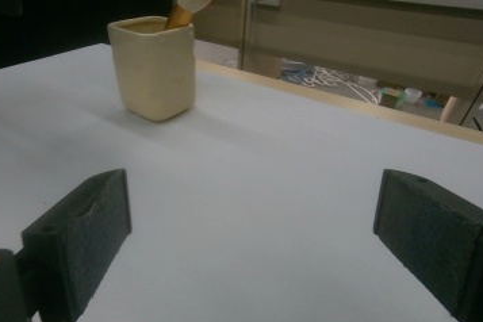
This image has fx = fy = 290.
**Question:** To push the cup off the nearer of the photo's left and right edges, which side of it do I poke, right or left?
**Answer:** right

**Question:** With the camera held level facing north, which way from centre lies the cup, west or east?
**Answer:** west

